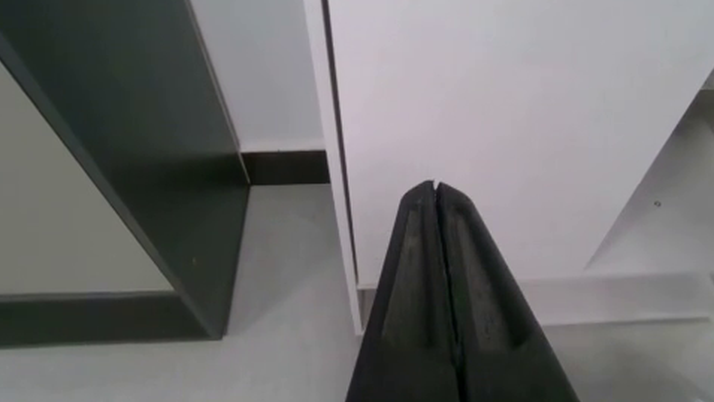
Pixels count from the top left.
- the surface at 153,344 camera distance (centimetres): 56.9
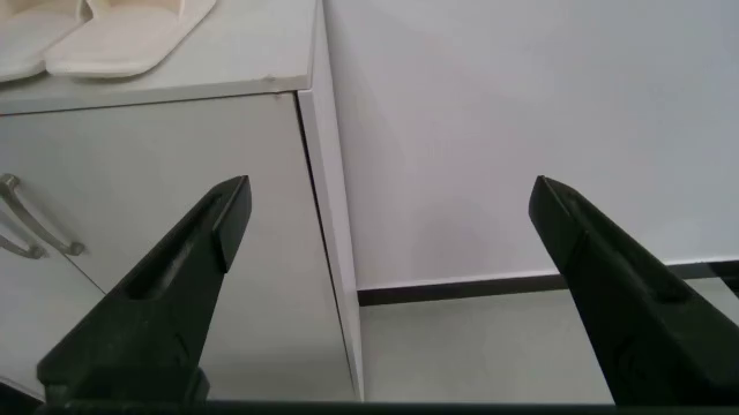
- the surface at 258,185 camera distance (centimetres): 30.9
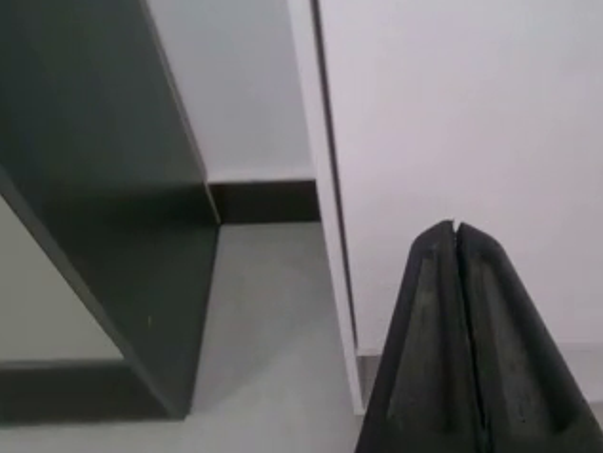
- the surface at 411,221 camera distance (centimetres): 34.3
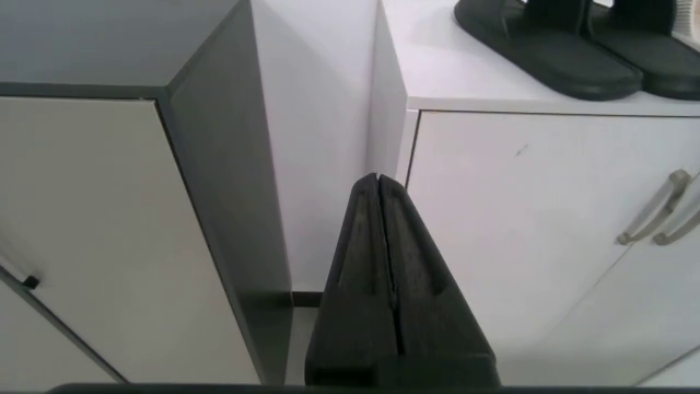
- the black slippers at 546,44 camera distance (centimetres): 25.8
